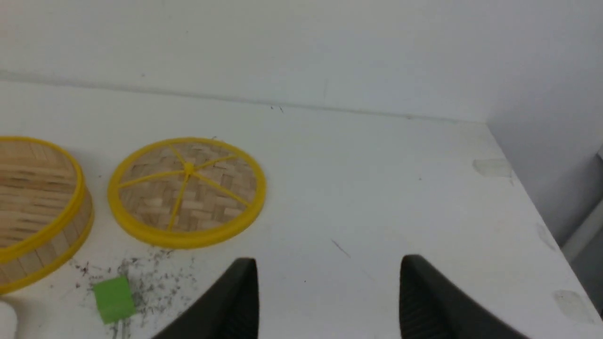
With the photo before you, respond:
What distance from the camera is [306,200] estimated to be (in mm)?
664

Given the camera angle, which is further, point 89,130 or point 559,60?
point 559,60

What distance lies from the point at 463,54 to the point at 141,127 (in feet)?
1.940

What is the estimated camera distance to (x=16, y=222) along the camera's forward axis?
515 mm

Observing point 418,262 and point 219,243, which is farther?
point 219,243

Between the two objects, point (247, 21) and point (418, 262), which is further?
point (247, 21)

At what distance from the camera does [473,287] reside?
0.579 m

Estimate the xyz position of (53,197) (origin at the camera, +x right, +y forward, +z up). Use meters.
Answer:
(-0.331, 0.555, -0.025)

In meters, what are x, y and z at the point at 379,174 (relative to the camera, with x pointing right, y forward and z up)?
(0.120, 0.737, 0.005)

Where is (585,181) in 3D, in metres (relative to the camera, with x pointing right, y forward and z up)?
(0.655, 1.021, -0.011)

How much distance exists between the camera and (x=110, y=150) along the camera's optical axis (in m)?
0.689

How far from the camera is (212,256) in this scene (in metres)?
0.564

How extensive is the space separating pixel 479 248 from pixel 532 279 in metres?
0.079

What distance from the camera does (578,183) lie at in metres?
1.023

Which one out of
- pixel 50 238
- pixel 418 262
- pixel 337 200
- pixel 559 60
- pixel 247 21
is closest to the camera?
pixel 418 262

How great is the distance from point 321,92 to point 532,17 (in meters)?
0.387

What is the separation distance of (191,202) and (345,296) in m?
0.243

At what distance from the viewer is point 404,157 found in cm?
78.5

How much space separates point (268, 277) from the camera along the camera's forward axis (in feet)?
1.806

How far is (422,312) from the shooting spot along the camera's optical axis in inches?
3.78

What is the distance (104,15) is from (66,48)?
108 millimetres

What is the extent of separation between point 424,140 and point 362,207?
0.248 m

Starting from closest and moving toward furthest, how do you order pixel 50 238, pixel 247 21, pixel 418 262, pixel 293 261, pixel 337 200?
pixel 418 262
pixel 50 238
pixel 293 261
pixel 337 200
pixel 247 21
